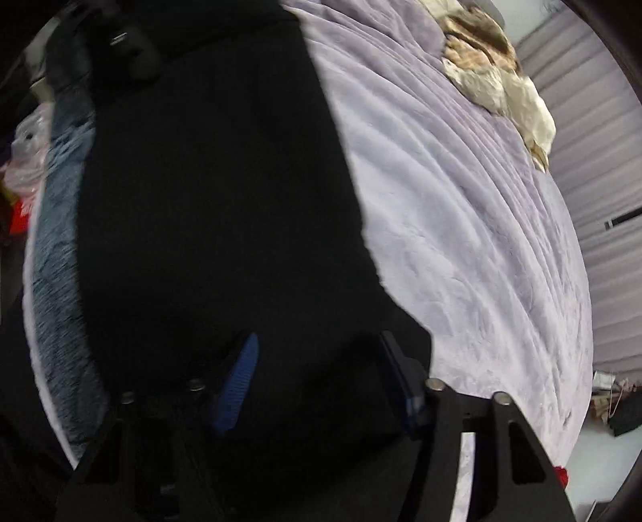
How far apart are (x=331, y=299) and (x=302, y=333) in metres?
0.03

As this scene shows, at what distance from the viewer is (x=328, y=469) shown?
0.417ft

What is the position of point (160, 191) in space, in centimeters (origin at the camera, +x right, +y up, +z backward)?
(-9.9, 5.2, -12.9)

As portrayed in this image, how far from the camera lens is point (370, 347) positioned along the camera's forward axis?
162 millimetres

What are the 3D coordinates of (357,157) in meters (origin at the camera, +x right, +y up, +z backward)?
(0.039, 0.107, -0.208)

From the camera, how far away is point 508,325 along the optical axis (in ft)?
0.78

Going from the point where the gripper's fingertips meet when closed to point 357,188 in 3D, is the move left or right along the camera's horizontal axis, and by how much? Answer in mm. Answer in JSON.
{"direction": "right", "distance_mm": 34}

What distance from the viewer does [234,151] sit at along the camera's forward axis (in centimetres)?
15.6

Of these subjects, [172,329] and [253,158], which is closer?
[172,329]

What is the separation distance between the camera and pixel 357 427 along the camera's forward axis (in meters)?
0.14

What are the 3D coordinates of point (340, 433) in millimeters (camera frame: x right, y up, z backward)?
(16, -105, -138)

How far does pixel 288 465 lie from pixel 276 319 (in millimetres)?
98

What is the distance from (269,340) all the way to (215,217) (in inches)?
3.23

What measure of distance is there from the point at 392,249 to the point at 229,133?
15.8cm

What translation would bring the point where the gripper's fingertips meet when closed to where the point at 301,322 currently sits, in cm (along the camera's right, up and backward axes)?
(-1.0, 0.7, -2.0)

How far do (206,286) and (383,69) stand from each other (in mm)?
401

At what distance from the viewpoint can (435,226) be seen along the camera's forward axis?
0.22 m

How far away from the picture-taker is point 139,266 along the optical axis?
0.386 feet

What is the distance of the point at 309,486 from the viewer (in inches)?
4.72

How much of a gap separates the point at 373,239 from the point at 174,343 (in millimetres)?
157

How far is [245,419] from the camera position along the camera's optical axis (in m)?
0.12

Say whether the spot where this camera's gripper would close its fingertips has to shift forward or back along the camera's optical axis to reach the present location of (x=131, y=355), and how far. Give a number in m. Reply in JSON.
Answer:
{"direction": "back", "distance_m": 0.024}

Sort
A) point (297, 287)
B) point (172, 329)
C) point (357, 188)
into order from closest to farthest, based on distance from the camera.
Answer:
1. point (172, 329)
2. point (297, 287)
3. point (357, 188)

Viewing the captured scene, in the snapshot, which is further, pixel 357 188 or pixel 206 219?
pixel 357 188

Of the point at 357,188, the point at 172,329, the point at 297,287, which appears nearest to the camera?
the point at 172,329

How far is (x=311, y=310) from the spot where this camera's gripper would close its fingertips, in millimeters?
29

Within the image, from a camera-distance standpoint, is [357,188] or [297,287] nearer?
[297,287]
